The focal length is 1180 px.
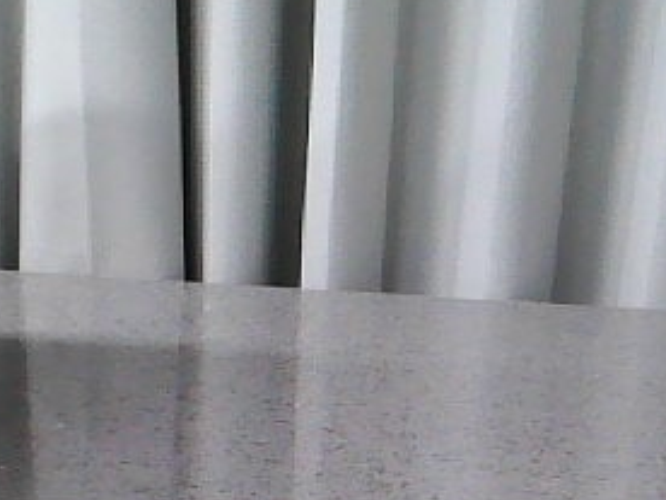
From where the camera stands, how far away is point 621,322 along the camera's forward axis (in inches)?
28.70

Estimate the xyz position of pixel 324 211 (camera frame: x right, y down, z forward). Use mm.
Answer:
(-5, -25, 761)

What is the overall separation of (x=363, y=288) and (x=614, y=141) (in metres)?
0.19

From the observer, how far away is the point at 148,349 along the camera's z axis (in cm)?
62.1

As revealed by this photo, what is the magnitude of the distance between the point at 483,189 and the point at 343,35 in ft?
0.44

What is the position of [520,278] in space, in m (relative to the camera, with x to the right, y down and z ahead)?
(0.123, 0.019, 0.777)

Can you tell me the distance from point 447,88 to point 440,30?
36 mm

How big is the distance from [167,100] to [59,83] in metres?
0.07

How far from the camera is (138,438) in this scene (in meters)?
0.49

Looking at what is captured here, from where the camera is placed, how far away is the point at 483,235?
77.1 cm

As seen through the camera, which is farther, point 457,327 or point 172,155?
point 172,155

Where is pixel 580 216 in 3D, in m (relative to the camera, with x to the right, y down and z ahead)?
(0.164, -0.022, 0.792)

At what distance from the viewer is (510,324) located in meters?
0.71

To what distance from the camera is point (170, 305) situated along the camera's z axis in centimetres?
71.0

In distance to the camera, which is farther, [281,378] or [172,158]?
[172,158]

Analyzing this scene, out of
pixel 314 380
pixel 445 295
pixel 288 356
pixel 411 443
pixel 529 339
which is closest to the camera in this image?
pixel 411 443

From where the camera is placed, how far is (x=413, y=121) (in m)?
0.78

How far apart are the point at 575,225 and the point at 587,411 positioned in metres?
0.25

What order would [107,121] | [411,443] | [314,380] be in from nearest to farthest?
1. [411,443]
2. [314,380]
3. [107,121]

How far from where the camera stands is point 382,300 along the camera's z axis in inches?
29.71

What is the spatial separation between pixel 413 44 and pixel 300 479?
378mm

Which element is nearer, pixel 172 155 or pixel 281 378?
pixel 281 378

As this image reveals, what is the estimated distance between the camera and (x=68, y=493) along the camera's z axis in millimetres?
434
